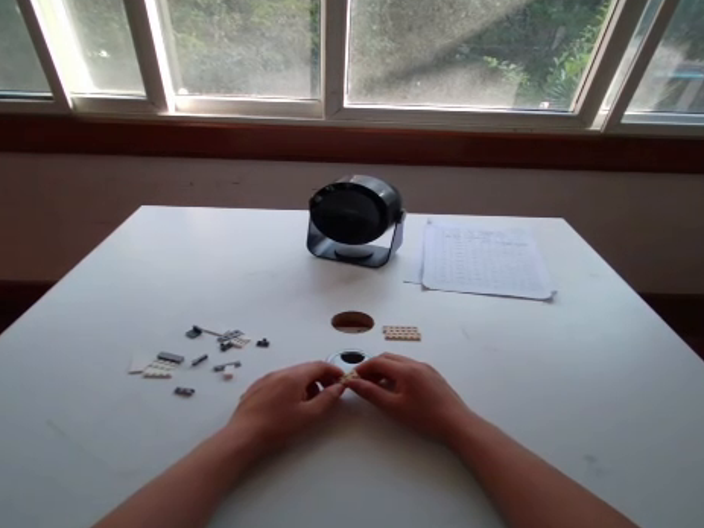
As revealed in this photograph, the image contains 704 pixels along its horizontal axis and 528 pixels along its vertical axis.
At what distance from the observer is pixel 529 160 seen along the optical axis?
4.899 ft

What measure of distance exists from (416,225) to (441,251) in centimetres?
13.4

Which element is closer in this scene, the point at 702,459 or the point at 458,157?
the point at 702,459

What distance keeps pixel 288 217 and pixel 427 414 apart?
0.697m

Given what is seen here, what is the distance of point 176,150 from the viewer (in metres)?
1.525

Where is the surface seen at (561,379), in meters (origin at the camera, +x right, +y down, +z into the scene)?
(0.253, 0.185, 0.566)

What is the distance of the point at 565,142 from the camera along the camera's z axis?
55.31 inches

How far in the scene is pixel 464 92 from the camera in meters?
1.275

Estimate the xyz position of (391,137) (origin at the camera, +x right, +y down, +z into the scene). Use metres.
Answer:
(0.115, -0.478, 1.381)

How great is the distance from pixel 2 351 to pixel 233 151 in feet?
3.582

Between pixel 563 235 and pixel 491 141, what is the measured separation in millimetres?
606

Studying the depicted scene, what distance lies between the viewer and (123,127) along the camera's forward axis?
55.07 inches

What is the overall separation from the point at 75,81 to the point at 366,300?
1.229 m

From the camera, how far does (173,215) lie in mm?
1009

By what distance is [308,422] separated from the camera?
454 millimetres

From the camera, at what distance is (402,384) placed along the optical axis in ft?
1.563

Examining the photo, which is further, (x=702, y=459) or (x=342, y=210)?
(x=342, y=210)

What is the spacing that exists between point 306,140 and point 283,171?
0.630 ft

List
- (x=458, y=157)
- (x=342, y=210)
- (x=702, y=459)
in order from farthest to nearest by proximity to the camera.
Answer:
(x=458, y=157)
(x=342, y=210)
(x=702, y=459)

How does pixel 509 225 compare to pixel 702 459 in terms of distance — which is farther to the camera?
pixel 509 225

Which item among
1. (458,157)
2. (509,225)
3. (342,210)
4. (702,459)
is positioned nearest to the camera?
(702,459)

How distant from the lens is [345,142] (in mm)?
1404

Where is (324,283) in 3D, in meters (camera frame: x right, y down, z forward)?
(-0.045, 0.042, 0.767)
